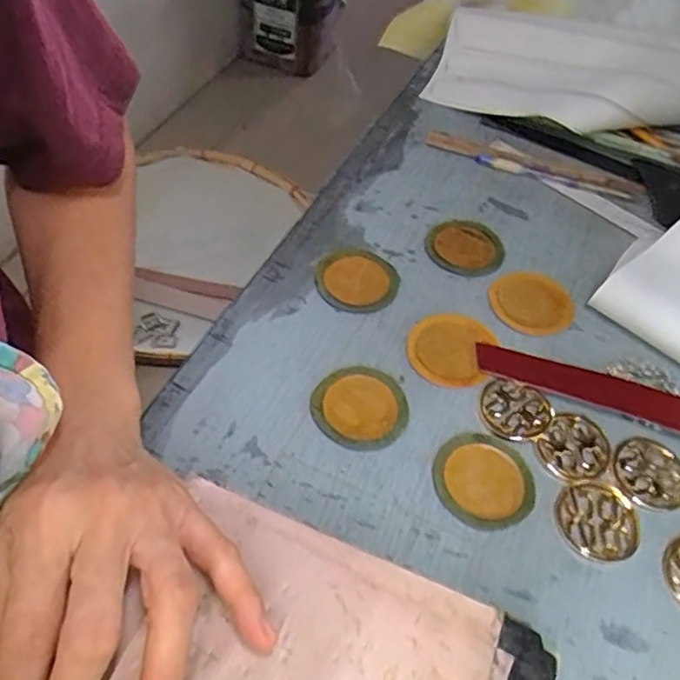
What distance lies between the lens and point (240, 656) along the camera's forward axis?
26.0 cm

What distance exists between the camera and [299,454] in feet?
1.191

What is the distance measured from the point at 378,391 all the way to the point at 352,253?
0.124 metres

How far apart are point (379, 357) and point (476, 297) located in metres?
0.092

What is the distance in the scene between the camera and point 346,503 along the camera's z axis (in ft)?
1.146

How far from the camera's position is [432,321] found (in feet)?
1.402

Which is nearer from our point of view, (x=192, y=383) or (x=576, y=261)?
(x=192, y=383)

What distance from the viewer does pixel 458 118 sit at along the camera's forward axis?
0.594 meters

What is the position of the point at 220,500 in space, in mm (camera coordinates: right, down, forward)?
(-58, 78, 300)

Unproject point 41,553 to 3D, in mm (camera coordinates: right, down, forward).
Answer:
(-111, 79, 230)

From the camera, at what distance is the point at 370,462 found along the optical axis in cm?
36.3

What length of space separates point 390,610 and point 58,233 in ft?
0.862

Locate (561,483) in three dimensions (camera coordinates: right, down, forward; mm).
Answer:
(130, 84, 363)

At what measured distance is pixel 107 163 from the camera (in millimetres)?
344

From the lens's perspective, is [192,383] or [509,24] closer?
[192,383]

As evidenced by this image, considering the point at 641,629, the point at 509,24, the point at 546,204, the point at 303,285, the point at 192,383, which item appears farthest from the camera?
the point at 509,24

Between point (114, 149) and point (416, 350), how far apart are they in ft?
0.726

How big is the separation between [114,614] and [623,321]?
368mm

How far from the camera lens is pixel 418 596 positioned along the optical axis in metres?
0.278

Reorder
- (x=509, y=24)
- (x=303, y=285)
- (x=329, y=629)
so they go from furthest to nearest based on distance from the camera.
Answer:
(x=509, y=24) > (x=303, y=285) > (x=329, y=629)

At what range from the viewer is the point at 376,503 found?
35.0cm

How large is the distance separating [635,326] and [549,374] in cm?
8.2

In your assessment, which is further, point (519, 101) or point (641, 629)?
point (519, 101)
